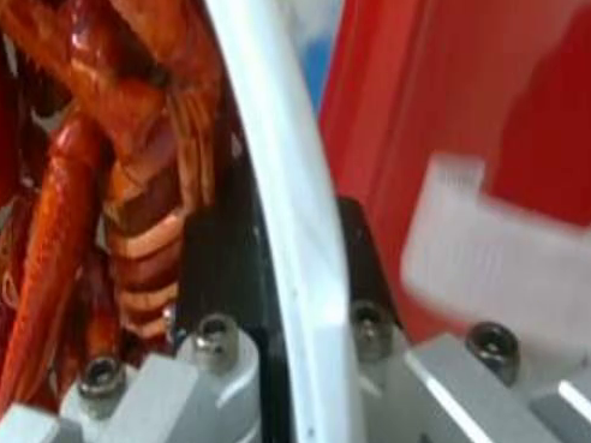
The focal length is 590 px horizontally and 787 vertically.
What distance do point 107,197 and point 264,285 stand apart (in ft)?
0.134

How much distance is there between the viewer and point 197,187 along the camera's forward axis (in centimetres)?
11.5

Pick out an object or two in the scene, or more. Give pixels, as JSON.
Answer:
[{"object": "shrimp", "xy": [35, 67]}]

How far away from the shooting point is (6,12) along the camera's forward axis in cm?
10.8

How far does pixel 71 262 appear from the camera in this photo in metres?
0.120

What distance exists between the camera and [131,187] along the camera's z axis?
118 mm

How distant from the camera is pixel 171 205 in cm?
12.1

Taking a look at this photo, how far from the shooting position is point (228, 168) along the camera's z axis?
0.120m

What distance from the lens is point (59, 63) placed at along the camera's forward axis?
0.109m

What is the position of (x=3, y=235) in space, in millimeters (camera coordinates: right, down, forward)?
(-67, 3, 129)

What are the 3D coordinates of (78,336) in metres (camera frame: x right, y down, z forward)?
(-0.049, 0.020, 0.129)

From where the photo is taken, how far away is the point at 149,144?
115 millimetres
